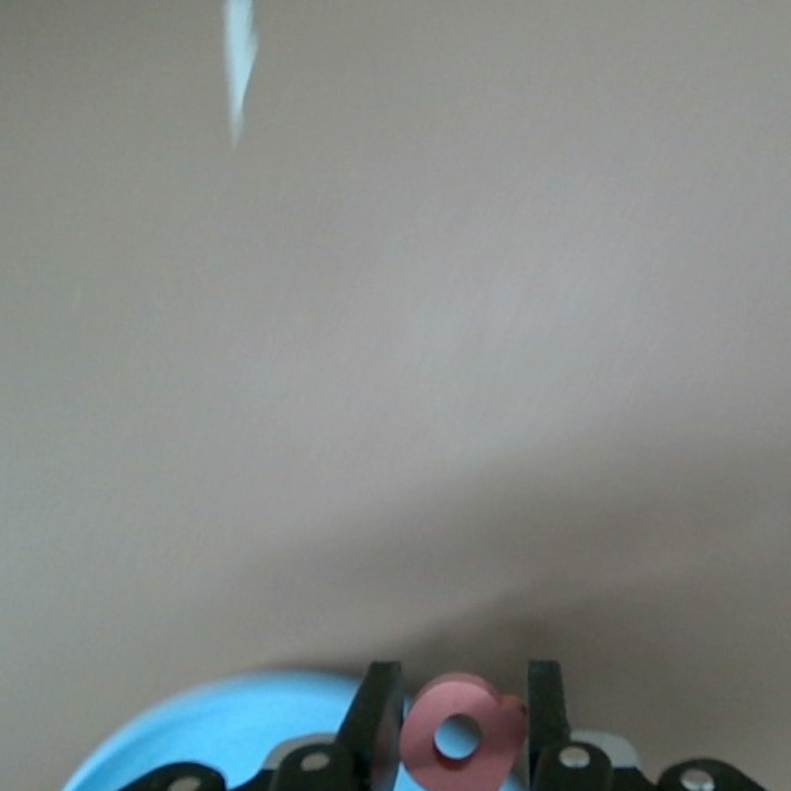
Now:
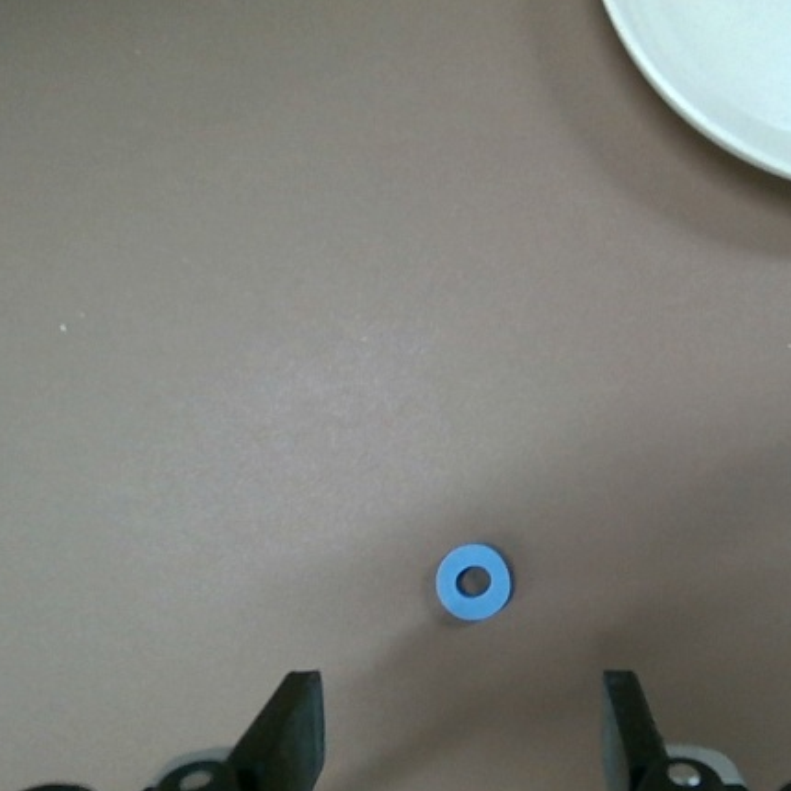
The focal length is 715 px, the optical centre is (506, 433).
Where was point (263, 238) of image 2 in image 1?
out of view
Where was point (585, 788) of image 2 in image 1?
out of view
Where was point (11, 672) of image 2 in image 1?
[789, 323]
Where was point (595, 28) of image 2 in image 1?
out of view
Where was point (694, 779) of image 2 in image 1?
on the gripper
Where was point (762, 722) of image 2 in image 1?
out of view
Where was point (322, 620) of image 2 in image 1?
out of view
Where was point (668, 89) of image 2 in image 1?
out of view
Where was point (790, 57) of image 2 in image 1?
out of view
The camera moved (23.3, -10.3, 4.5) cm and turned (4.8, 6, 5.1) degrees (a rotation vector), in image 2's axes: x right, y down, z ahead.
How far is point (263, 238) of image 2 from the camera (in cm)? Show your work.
Match in image 1: out of view, so can't triangulate
Depth by eye ~ 24.4 cm
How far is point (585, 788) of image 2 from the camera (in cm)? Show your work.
Match in image 1: out of view, so can't triangulate
Depth by eye ~ 24.1 cm
